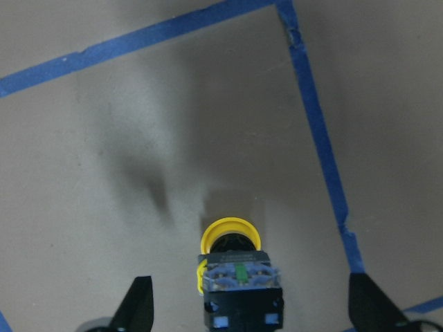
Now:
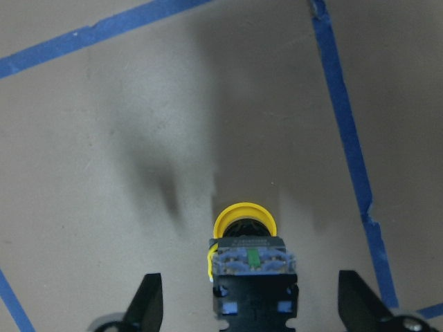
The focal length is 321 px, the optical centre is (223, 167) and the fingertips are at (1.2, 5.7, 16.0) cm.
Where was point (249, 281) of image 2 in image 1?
[238, 296]
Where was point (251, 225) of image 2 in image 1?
[237, 240]
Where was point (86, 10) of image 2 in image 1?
[75, 37]
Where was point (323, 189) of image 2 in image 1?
[303, 202]
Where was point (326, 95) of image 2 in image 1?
[303, 117]
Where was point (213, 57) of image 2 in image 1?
[198, 81]
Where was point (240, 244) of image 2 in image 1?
[228, 260]
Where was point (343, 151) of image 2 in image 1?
[320, 168]
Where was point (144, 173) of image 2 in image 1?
[132, 191]
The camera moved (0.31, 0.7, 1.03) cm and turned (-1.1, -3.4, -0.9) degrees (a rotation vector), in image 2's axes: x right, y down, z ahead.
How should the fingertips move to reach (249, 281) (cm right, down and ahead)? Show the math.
In image 1: (238, 296)
Lens distortion: small
Corrected for the turn = (238, 296) rotated by (1.1, 3.4, 0.9) degrees = (255, 290)
Shift in y = 290 − 281 = 9 px, too small to triangulate
Depth ≈ 13.2 cm
Right of the camera = (x − centre x) × depth / focal length = (249 − 223) × 13.2 / 321 = 1.1 cm
Down from the camera = (y − centre y) × depth / focal length = (281 − 167) × 13.2 / 321 = 4.7 cm
Offset = (right, down, depth) − fingertips = (1.1, 4.7, 13.2) − (1.2, 5.7, 16.0) = (-0.1, -1.0, -2.8) cm
If I closed now, would that point be between the fingertips? maybe
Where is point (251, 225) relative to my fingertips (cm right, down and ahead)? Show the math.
In image 1: (237, 240)
Lens distortion: small
Corrected for the turn = (237, 240) rotated by (1.1, 3.4, 0.9) degrees = (255, 234)
Shift in y = 234 − 225 = 9 px, too small to triangulate
Depth ≈ 17.9 cm
Right of the camera = (x − centre x) × depth / focal length = (251 − 223) × 17.9 / 321 = 1.6 cm
Down from the camera = (y − centre y) × depth / focal length = (225 − 167) × 17.9 / 321 = 3.2 cm
Offset = (right, down, depth) − fingertips = (1.6, 3.2, 17.9) − (1.2, 5.7, 16.0) = (0.4, -2.5, 1.9) cm
If I closed now, would that point be between the fingertips? no
